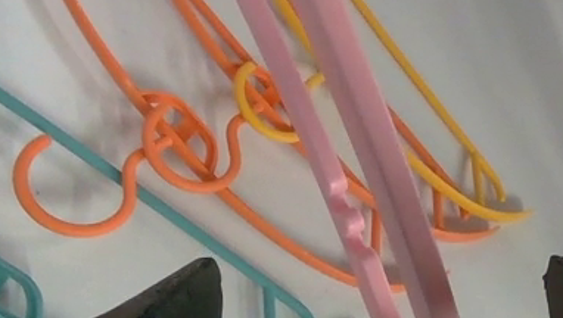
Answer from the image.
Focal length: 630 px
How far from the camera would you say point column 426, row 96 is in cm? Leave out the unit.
51.7

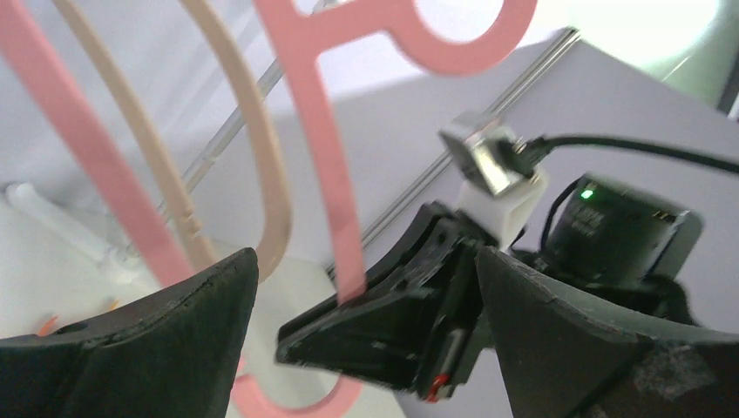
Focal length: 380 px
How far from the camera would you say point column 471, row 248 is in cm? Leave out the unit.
19.1

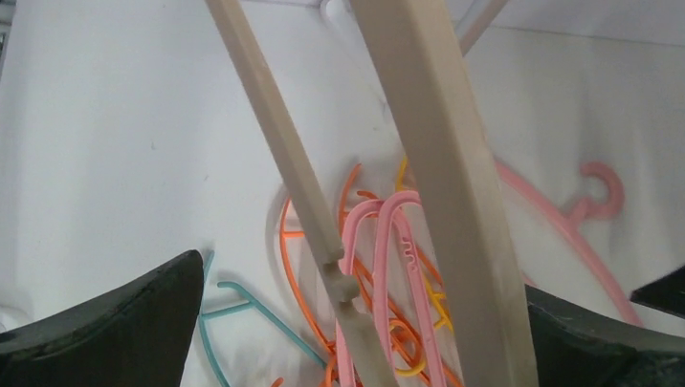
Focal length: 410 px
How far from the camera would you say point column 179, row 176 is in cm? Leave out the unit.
47.5

